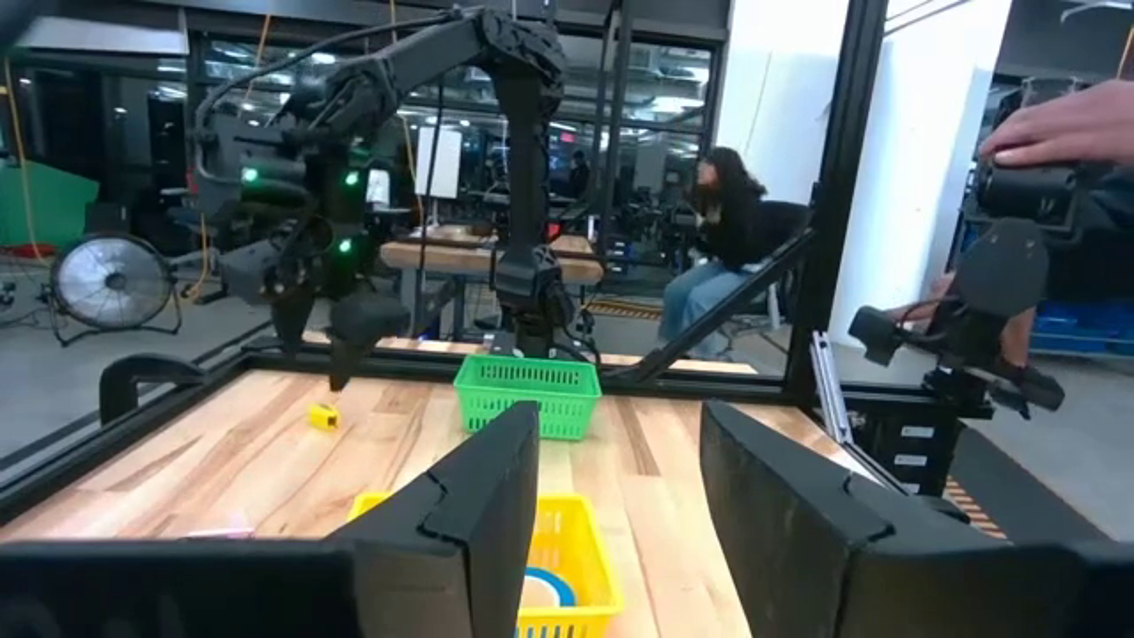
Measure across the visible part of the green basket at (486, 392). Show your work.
Physical span ≈ 14.6 cm
Edge pixels: (457, 391), (596, 403)
Apparent span = √((596 - 457)² + (403 - 391)²) = 140 px
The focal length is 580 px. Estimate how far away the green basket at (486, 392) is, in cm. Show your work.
Depth = focal length × physical span / apparent span = 580 × 14.6 / 140 = 60.5 cm
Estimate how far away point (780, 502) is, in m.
0.074
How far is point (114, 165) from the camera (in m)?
4.457
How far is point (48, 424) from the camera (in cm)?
230.2
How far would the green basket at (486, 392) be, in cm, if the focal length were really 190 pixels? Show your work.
Depth = focal length × physical span / apparent span = 190 × 14.6 / 140 = 19.8 cm
